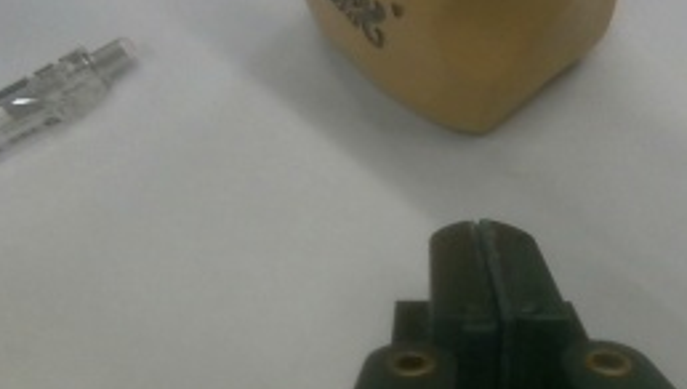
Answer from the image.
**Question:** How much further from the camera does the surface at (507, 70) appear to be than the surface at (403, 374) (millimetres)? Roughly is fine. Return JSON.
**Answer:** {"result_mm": 58}

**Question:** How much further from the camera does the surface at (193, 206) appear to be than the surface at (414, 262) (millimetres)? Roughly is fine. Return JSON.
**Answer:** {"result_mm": 21}

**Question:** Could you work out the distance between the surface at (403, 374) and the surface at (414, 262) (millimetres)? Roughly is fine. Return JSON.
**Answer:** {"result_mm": 66}

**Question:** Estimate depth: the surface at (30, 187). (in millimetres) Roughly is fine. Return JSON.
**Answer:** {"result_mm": 168}

